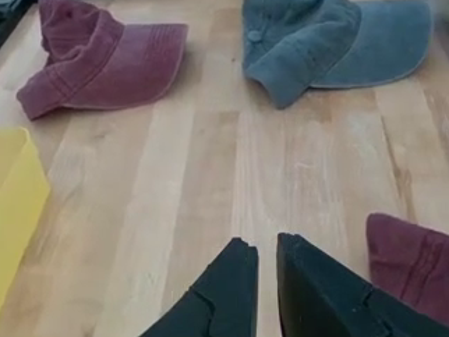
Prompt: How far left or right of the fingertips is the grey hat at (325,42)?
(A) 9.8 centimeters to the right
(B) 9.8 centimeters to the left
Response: A

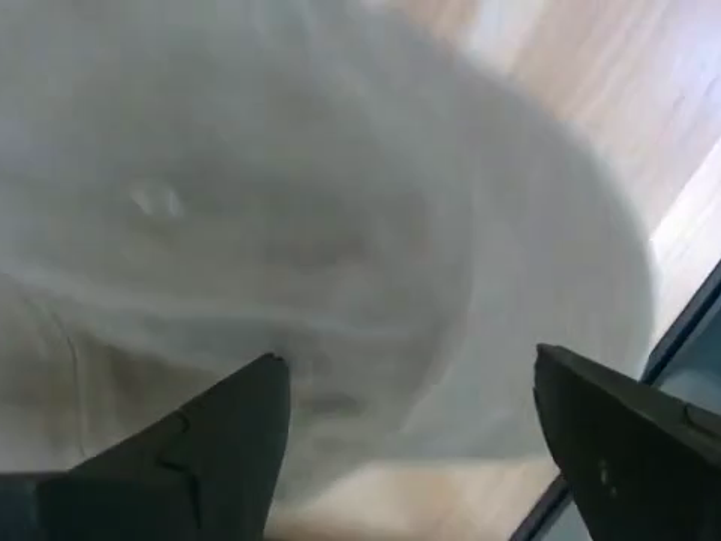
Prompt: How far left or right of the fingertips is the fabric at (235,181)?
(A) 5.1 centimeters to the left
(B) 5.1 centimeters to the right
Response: A

